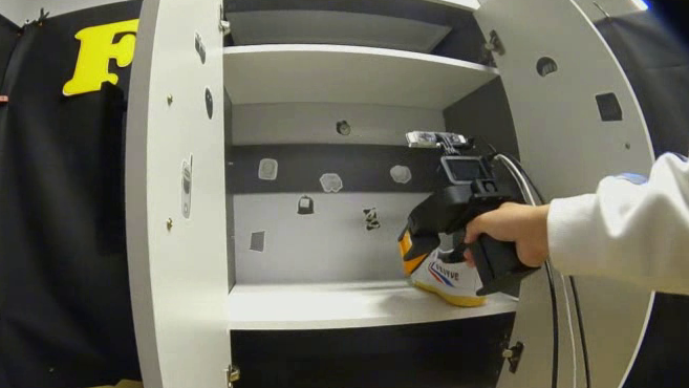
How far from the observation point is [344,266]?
2.361 ft

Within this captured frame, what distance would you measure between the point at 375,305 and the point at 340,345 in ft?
0.801

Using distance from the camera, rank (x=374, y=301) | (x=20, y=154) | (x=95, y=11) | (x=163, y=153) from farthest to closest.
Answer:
(x=95, y=11) → (x=20, y=154) → (x=374, y=301) → (x=163, y=153)

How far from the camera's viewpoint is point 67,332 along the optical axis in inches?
23.48

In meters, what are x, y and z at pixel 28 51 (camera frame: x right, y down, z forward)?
(-0.984, -0.650, 0.671)

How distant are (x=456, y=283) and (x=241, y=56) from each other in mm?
515

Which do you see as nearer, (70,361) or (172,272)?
(172,272)

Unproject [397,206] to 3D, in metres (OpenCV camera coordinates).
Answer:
(0.123, 0.028, 0.761)

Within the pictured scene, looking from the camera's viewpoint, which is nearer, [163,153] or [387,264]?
[163,153]

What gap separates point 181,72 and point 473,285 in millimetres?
464

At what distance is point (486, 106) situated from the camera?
61.8 centimetres

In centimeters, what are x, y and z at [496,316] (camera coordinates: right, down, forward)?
(29.1, 22.5, 52.7)

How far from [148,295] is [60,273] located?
79.8cm

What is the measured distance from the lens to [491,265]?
0.316 m

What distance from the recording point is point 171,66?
8.22 inches

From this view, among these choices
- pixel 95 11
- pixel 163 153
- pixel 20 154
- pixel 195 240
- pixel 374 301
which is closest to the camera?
pixel 163 153

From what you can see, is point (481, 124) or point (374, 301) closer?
point (374, 301)

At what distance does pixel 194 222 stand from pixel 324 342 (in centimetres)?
52.4

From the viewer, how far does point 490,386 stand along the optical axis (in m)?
0.475

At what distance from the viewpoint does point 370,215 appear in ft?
2.439

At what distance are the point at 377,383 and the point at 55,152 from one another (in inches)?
40.74

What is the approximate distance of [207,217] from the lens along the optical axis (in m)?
0.305

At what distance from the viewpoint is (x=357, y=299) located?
0.539 meters
